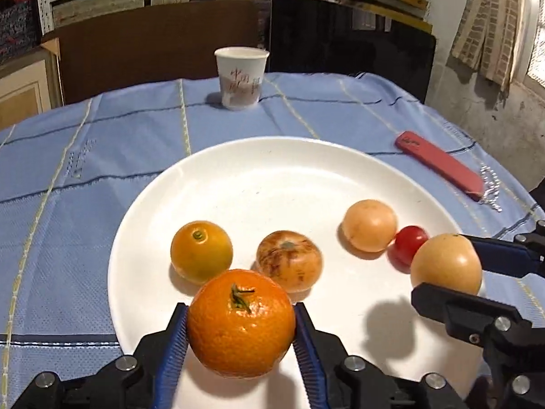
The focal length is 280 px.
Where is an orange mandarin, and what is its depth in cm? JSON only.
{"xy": [242, 323], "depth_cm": 10.3}
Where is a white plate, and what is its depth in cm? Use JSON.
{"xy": [270, 169], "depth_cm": 24.3}
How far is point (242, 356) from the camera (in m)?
0.099
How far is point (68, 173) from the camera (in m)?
0.262
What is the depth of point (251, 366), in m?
0.100
